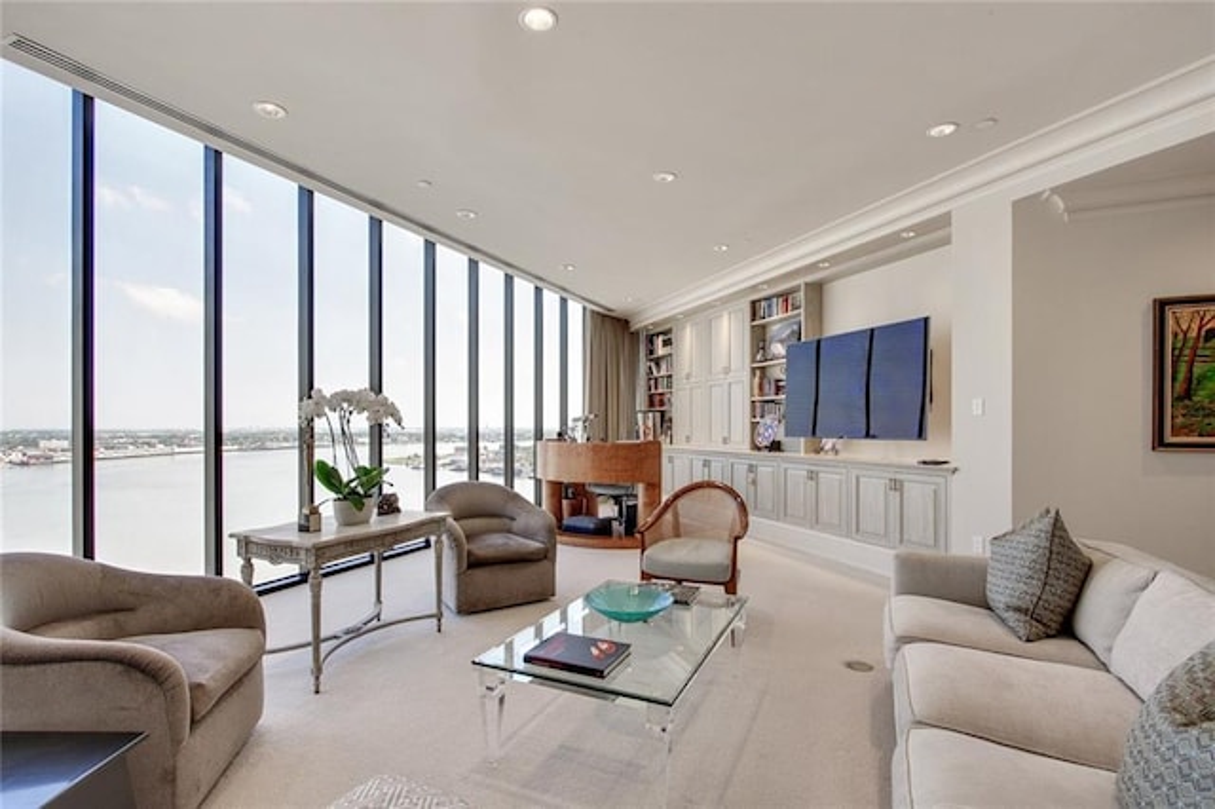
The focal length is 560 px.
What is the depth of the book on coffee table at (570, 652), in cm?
199.9
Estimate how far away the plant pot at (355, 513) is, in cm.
293.0
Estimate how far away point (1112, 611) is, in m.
1.929
